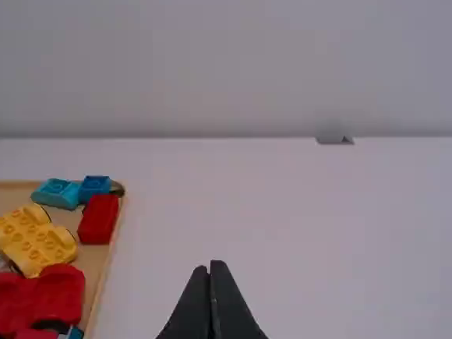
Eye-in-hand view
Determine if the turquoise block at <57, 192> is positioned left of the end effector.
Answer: Yes.
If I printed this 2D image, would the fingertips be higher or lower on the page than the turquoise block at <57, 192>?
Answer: Lower.
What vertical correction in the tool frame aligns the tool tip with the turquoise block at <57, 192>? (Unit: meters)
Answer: 0.125 down
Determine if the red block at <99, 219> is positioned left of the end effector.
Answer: Yes.
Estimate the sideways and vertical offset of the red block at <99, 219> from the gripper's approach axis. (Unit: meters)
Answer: 0.128 left and 0.133 down
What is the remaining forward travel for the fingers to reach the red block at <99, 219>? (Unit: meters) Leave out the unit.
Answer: 0.220
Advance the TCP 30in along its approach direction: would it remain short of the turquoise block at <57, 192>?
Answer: No.
